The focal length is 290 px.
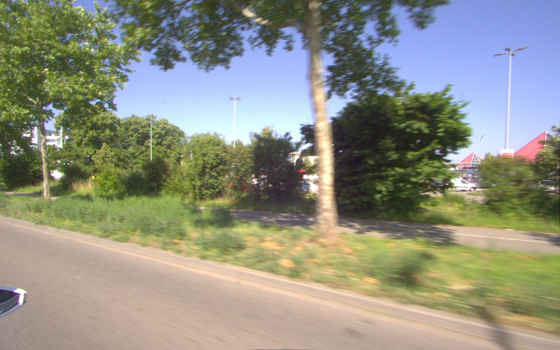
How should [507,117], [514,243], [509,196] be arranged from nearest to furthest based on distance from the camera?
[514,243] → [509,196] → [507,117]

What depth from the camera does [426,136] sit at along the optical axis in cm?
1246

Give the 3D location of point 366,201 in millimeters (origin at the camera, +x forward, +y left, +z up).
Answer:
(10718, -3232, -757)

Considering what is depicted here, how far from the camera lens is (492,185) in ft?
35.5

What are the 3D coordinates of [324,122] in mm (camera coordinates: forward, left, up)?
(5751, -882, 1126)

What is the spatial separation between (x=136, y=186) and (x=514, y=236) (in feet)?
79.2

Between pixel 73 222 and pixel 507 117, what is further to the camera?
pixel 507 117

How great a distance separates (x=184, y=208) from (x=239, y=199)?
6.36 meters

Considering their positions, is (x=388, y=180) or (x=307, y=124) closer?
(x=388, y=180)

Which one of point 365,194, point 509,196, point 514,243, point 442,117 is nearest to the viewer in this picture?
point 514,243

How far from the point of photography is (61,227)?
27.2 feet

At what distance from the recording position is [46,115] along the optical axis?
45.3 feet

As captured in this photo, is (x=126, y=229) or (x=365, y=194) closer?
(x=126, y=229)

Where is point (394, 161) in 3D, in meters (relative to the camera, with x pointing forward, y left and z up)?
(11.60, -4.62, 0.75)

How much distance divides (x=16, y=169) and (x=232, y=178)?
36.1 meters

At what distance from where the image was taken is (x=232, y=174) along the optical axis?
17.3 meters

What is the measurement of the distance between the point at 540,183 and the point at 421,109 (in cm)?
463

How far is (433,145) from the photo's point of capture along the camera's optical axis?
42.1ft

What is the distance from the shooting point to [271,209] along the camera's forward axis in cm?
1391

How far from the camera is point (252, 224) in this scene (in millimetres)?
8760

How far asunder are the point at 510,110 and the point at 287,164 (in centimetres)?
2325

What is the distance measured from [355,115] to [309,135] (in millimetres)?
2093

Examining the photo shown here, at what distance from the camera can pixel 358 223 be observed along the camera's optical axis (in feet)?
32.8
